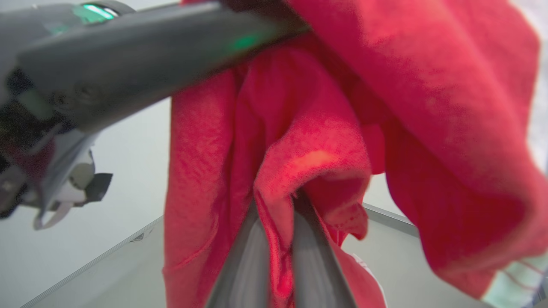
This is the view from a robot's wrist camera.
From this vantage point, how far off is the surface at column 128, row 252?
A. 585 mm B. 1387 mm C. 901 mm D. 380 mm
A. 585 mm
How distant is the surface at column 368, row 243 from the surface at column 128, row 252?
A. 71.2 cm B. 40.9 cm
A. 71.2 cm
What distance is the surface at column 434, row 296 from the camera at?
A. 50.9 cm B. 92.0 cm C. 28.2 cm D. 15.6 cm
A. 50.9 cm
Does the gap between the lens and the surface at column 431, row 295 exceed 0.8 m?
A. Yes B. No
B. No
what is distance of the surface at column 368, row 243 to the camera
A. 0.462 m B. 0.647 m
B. 0.647 m
